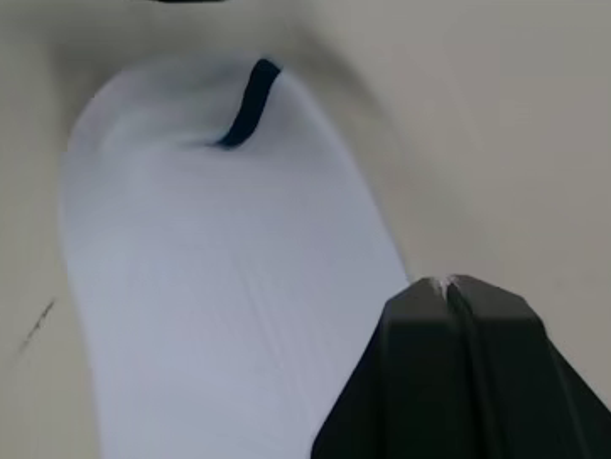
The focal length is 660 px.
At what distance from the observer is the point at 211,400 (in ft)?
0.526

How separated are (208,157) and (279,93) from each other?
1.28 inches

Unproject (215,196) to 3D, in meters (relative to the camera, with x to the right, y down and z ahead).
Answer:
(-0.026, -0.010, 0.199)

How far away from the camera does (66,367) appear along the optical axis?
0.584 ft

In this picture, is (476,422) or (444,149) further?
(444,149)

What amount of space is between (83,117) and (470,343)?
0.645 feet

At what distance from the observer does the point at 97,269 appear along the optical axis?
0.638 feet

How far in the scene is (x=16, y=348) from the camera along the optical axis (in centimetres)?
18.4

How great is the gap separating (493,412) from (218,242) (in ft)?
0.437

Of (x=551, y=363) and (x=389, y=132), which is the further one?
(x=389, y=132)

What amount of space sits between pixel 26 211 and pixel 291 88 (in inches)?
3.57

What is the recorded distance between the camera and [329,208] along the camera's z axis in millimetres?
187

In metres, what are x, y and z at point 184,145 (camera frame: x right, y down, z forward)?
(-0.038, -0.026, 0.216)

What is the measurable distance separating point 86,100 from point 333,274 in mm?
122

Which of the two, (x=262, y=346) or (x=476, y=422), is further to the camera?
(x=262, y=346)

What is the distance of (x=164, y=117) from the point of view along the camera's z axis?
22.6cm

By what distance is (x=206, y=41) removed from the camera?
247 millimetres

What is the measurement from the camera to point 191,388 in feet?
0.537

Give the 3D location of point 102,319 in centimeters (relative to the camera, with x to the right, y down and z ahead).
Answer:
(-5.4, 2.4, 18.3)

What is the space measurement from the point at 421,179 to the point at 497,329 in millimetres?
119

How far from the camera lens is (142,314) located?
18.1cm
